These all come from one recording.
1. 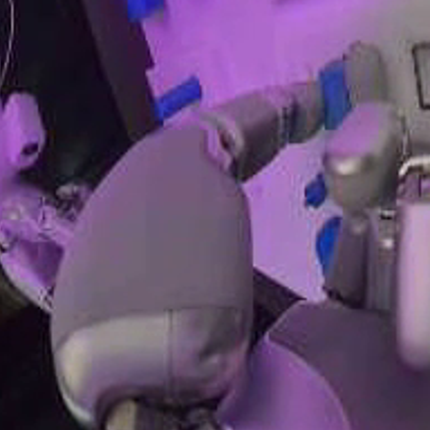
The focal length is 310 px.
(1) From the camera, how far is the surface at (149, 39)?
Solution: Roughly 32.6 cm.
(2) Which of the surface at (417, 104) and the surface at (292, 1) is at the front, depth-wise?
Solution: The surface at (417, 104), by the look of it.
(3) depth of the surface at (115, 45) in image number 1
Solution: About 48.0 cm from the camera.
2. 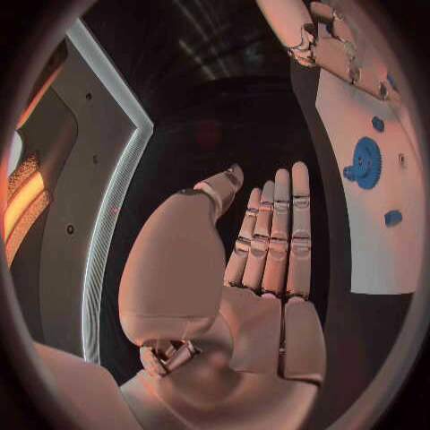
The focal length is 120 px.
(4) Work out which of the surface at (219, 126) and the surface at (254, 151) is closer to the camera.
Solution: Looks like the surface at (254, 151).
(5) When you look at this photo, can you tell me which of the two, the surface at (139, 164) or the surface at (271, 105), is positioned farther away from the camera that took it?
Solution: The surface at (139, 164), I'd say.
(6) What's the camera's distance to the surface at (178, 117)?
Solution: It's about 132.5 cm away.
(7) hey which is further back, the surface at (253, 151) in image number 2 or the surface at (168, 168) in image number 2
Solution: Farther: the surface at (168, 168) in image number 2
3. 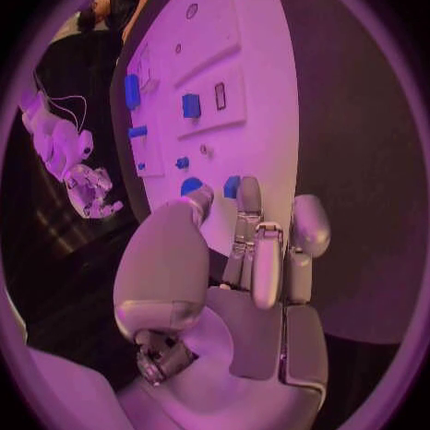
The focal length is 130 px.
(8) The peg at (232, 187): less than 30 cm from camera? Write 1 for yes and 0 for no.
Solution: 1
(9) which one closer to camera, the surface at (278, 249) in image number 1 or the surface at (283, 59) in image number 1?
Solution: The surface at (283, 59) in image number 1 is closer to the camera.
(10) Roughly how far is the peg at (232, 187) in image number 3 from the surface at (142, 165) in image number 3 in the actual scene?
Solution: ~25.7 cm
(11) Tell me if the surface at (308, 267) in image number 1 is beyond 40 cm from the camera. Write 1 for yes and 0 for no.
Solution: 0
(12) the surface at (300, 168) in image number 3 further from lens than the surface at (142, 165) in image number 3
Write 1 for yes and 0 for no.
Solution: 0
